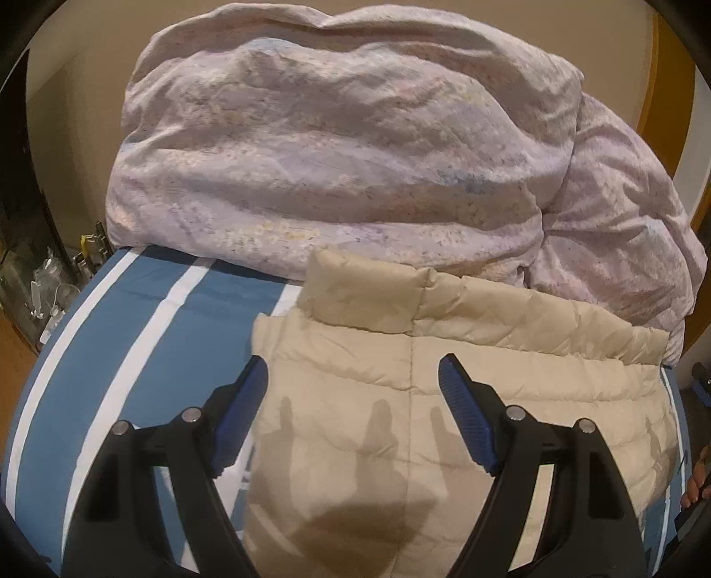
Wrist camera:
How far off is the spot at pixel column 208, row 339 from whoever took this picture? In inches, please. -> Maybe 9.3 inches.
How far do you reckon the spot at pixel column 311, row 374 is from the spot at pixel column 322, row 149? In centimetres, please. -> Roughly 20.6 centimetres.
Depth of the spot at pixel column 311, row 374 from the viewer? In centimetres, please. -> It's 16.7 centimetres away.
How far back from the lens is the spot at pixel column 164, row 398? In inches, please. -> Around 7.2 inches.
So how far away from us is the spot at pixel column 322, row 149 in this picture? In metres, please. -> Its depth is about 0.243 metres.
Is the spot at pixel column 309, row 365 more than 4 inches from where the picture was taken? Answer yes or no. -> yes
